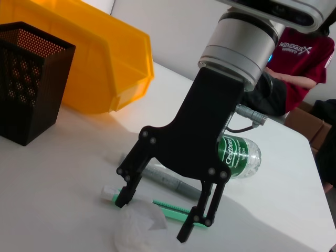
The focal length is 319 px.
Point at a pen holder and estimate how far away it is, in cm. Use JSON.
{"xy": [26, 79], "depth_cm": 32.1}
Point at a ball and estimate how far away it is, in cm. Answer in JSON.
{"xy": [137, 229], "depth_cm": 28.6}
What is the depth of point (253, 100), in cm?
193.5
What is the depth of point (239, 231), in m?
0.38
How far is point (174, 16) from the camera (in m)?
0.81
